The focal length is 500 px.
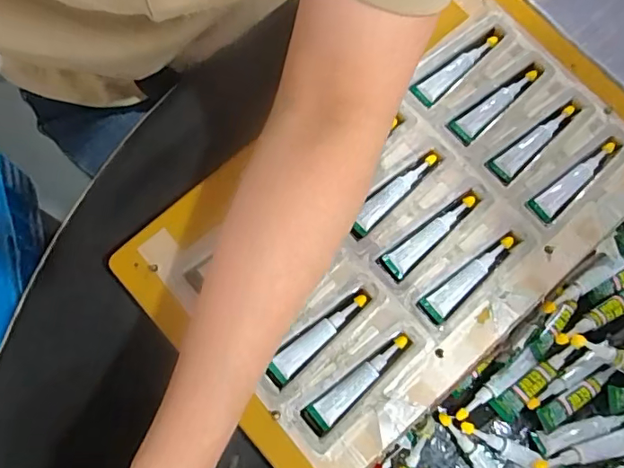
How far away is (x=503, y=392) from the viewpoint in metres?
0.380

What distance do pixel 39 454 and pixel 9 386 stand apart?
0.186 feet

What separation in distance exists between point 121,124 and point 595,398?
1.559 feet

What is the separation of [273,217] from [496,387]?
23.5 cm

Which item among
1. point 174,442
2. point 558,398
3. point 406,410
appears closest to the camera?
point 174,442

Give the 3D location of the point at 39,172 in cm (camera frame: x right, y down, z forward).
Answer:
(-41.8, -9.5, 74.9)

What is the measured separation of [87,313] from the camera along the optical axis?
39.2cm

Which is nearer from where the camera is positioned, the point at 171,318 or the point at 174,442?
the point at 174,442

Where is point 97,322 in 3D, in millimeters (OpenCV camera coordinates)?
(-171, 70, 391)

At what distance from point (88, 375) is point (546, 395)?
1.146ft

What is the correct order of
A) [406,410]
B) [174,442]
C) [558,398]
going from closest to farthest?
[174,442] < [406,410] < [558,398]

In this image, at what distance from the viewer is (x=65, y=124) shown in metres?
0.494

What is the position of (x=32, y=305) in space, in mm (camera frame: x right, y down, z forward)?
(-226, 58, 393)

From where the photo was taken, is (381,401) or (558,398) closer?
(381,401)

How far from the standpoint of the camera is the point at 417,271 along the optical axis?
0.369 meters

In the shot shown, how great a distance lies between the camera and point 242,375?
0.245 meters

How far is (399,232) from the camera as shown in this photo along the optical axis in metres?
0.373

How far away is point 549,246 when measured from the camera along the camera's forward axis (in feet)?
1.229

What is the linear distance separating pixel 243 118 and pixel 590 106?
27.3 cm

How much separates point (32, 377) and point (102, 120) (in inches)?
9.68

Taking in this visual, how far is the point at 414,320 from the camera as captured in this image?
14.07 inches

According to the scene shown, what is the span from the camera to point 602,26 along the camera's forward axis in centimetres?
42.8

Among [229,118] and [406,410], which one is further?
[229,118]
